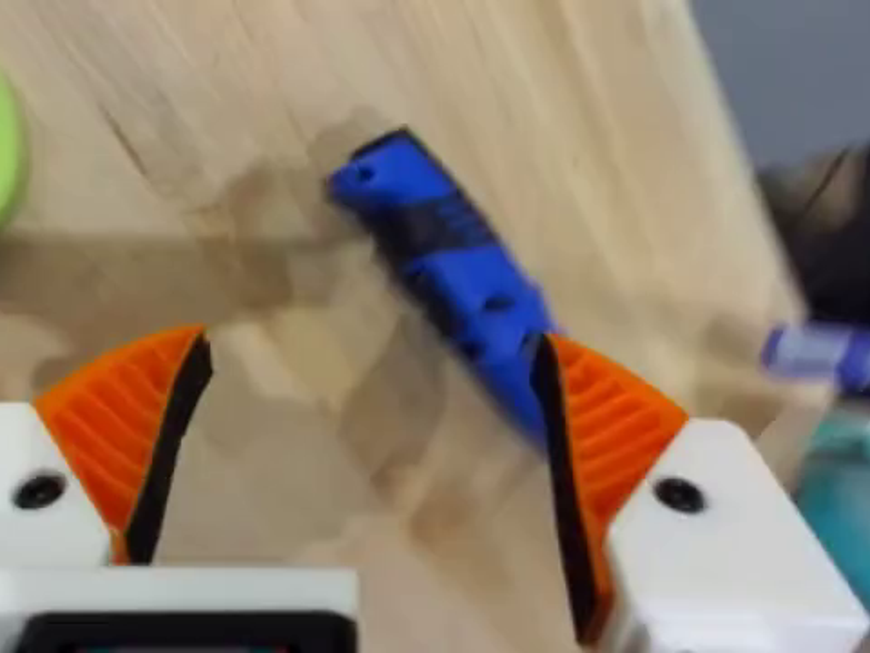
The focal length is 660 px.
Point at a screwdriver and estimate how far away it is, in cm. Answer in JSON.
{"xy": [446, 272], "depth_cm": 28.5}
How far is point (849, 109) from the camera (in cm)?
108.1
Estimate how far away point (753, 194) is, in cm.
43.0
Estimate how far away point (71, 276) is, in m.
0.26
